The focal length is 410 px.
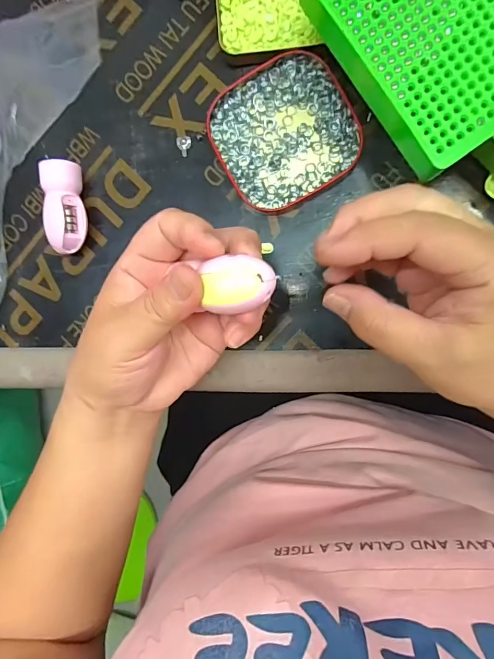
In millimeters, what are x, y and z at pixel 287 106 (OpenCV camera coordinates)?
(31, -168, 307)

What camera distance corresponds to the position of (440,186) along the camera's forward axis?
0.988ft

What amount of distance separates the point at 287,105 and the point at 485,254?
20.3cm

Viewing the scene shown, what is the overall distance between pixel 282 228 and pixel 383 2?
0.499 feet

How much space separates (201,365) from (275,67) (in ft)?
0.749

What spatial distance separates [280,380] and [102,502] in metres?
0.150

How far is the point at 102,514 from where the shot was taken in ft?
0.912

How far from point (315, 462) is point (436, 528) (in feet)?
0.390

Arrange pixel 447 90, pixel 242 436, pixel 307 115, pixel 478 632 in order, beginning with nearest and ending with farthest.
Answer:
pixel 478 632 < pixel 447 90 < pixel 307 115 < pixel 242 436

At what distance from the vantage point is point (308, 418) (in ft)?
1.198

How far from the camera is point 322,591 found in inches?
7.27

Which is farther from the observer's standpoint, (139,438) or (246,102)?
(246,102)

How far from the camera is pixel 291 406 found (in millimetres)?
393

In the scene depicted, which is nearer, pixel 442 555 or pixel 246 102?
pixel 442 555

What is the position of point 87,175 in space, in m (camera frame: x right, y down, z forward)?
(-0.130, -0.125, 0.330)

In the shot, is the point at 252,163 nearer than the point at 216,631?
No

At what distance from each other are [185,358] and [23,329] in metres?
0.173

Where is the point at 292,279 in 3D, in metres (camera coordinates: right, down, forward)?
(0.035, -0.039, 0.315)

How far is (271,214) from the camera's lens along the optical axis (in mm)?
315

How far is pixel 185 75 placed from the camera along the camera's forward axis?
12.49 inches

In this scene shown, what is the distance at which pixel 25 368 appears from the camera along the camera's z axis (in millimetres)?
329

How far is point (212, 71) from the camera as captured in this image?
31.4cm

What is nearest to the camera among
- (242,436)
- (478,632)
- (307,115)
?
(478,632)
